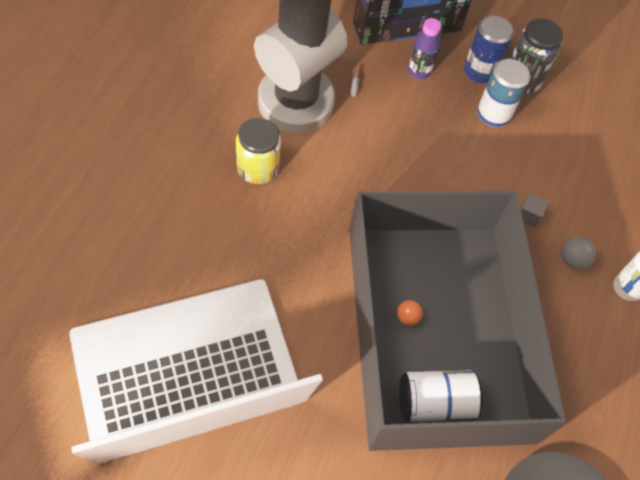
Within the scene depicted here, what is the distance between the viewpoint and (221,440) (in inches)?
45.36

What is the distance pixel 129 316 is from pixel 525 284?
0.619m

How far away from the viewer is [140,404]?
115.5 centimetres

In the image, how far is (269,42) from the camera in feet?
4.203

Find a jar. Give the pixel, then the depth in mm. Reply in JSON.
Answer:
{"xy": [258, 150], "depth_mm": 1286}

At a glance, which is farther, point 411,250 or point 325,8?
point 411,250

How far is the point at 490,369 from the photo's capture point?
4.060 feet

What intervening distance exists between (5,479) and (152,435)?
262mm

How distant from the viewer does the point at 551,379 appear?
3.670 feet

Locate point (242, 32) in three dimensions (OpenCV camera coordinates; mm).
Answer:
(-153, -409, 1543)

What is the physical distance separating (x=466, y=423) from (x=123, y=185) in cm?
69.9

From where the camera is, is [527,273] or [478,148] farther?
[478,148]

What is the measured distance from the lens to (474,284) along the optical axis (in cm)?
130.9

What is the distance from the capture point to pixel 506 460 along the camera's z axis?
1172mm

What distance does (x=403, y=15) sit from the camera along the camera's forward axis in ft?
4.947

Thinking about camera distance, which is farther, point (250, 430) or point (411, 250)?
point (411, 250)

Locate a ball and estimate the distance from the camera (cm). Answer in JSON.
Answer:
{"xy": [578, 252], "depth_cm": 130.0}

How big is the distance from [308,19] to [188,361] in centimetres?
56.1

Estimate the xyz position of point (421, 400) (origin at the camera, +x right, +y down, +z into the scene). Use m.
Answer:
(0.147, 0.232, 1.130)
